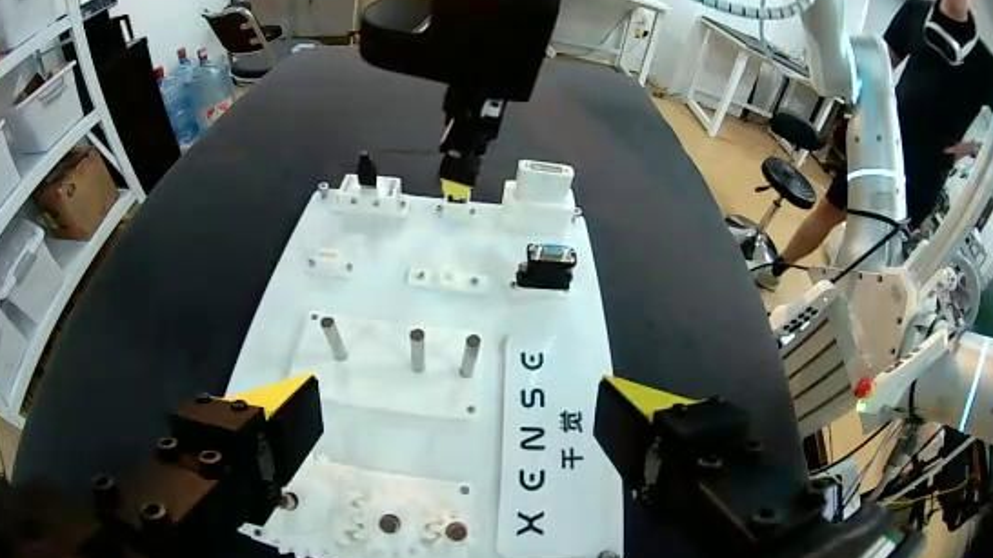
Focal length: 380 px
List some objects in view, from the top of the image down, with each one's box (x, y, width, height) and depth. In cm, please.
office chair: [202, 4, 114, 85], 94.8 cm
white plastic connector block: [502, 160, 75, 71], 30.7 cm
white plastic connector block: [333, 174, 74, 44], 31.9 cm
metal peg: [320, 316, 27, 46], 20.6 cm
metal peg: [460, 334, 22, 44], 20.4 cm

